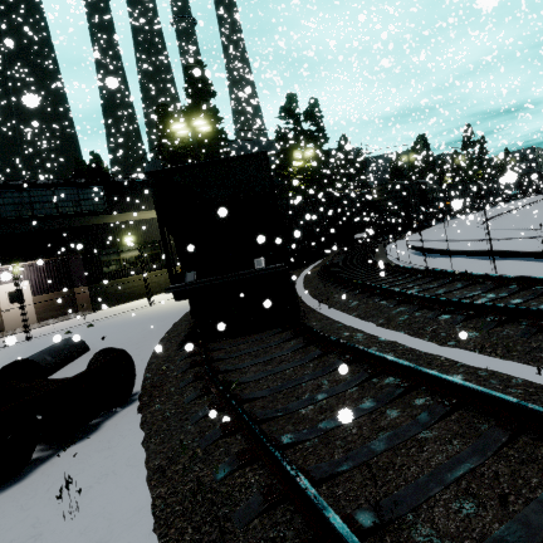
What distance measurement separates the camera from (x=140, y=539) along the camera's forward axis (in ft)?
12.4

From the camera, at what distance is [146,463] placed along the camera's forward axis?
5106 mm

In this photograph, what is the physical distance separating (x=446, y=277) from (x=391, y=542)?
987 centimetres

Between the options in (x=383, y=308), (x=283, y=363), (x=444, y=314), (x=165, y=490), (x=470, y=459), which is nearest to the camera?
(x=470, y=459)

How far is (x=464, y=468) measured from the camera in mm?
3351

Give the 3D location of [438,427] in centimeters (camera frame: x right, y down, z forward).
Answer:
(170, 156, 405)

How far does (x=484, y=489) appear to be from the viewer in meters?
3.09

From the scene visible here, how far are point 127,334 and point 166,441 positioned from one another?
962 centimetres

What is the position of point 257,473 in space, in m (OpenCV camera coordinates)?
(-0.10, 1.91, 4.08)

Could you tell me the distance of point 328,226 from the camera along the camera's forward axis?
109ft

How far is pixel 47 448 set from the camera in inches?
249

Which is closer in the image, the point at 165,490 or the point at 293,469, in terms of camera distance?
the point at 293,469

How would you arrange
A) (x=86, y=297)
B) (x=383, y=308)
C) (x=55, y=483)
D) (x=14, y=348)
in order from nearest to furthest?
(x=55, y=483) < (x=383, y=308) < (x=14, y=348) < (x=86, y=297)

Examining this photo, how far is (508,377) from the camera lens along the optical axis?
4884mm

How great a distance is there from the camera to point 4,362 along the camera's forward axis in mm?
14250

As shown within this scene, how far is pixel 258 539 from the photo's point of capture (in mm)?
3236

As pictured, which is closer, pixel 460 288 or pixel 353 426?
pixel 353 426

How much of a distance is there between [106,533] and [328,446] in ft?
6.97

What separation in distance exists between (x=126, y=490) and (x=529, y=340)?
18.2 feet

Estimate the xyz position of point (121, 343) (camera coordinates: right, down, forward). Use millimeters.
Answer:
(-4456, 2115, 13076)

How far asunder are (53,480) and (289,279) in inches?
600

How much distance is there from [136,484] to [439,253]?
17.3 meters

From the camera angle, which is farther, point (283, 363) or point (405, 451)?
point (283, 363)
